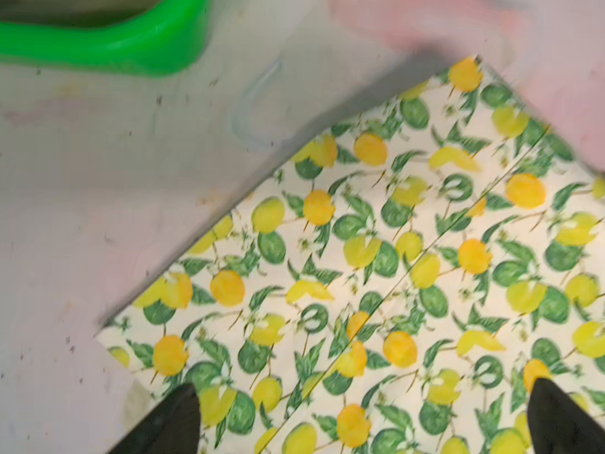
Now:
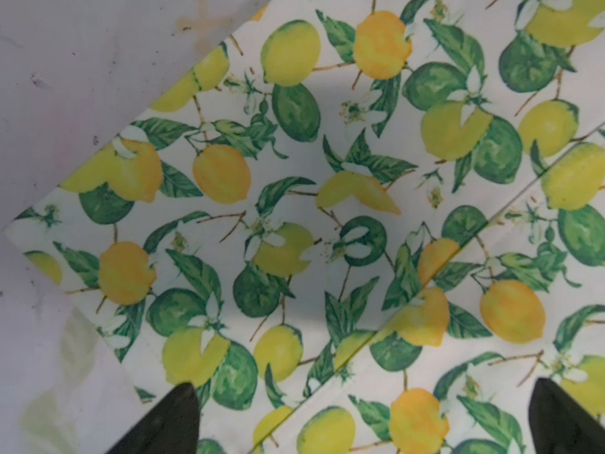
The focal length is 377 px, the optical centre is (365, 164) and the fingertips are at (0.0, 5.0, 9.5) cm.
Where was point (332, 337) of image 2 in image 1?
[300, 379]
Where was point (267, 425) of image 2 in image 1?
[263, 441]
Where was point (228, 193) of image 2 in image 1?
[231, 299]
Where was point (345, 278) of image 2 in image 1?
[305, 341]
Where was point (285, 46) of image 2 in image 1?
[265, 211]
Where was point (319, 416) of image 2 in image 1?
[294, 430]
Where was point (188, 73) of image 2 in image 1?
[209, 230]
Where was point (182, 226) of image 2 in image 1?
[204, 322]
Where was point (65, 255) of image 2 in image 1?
[133, 347]
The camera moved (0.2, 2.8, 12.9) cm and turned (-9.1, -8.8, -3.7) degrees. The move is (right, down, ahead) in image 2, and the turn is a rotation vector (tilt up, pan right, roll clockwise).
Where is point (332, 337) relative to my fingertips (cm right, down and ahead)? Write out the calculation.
Match in image 1: (300, 379)
Lens distortion: small, but non-square pixels can throw off triangulation
Estimated depth ≈ 14.8 cm
Right of the camera ≈ -1.3 cm
Down from the camera ≈ 6.3 cm
Offset = (right, down, depth) - fingertips = (-1.3, 6.3, 14.8) - (0.0, 5.0, 9.5) = (-1.3, 1.3, 5.3) cm
If I closed now, would that point be between the fingertips? no
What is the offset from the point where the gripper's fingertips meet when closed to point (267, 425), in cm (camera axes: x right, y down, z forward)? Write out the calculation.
Match in image 1: (263, 441)
Lens distortion: small, but non-square pixels can throw off triangulation
Estimated depth ≈ 14.7 cm
Right of the camera ≈ -3.8 cm
Down from the camera ≈ 9.5 cm
Offset = (right, down, depth) - fingertips = (-3.8, 9.5, 14.7) - (0.0, 5.0, 9.5) = (-3.8, 4.5, 5.2) cm
If I closed now, would that point be between the fingertips? no
